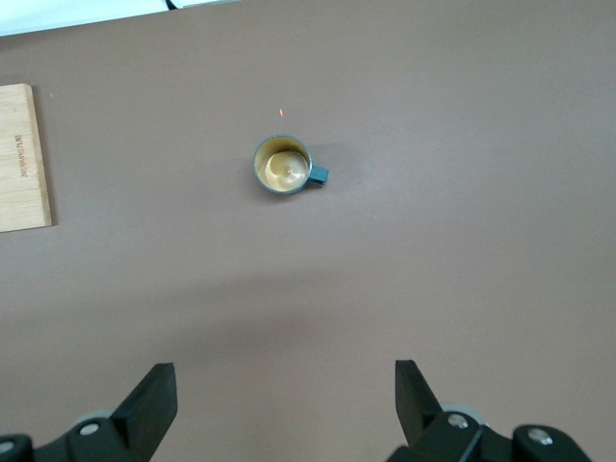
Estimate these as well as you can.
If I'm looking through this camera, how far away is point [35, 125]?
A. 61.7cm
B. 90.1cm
A
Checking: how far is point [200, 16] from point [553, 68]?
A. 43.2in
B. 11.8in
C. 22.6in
C
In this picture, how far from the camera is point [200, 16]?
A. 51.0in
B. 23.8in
B
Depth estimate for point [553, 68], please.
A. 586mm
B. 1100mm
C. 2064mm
A
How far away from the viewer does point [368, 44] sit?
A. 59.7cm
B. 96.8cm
A
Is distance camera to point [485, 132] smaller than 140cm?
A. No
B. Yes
B
